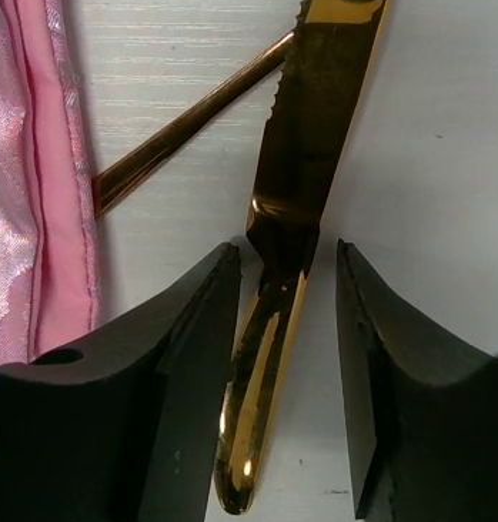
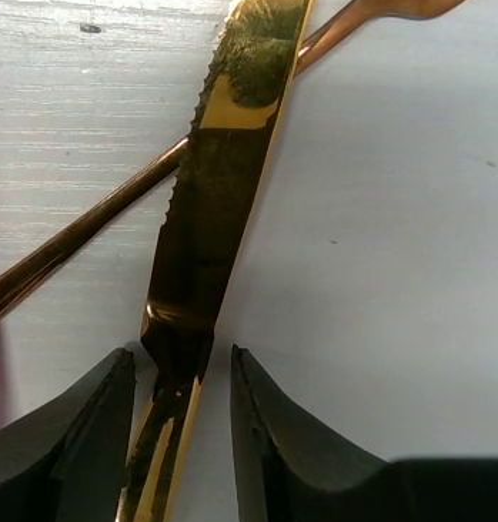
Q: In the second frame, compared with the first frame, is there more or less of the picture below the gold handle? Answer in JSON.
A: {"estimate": "less"}
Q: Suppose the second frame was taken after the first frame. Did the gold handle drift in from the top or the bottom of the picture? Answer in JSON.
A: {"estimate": "the top"}
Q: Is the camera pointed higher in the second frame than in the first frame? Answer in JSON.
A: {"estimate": "yes"}
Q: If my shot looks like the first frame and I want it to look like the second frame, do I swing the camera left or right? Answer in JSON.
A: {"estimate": "right"}
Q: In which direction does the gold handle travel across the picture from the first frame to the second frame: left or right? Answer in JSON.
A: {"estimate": "left"}
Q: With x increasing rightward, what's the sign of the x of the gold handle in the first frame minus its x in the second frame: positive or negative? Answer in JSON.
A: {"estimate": "positive"}
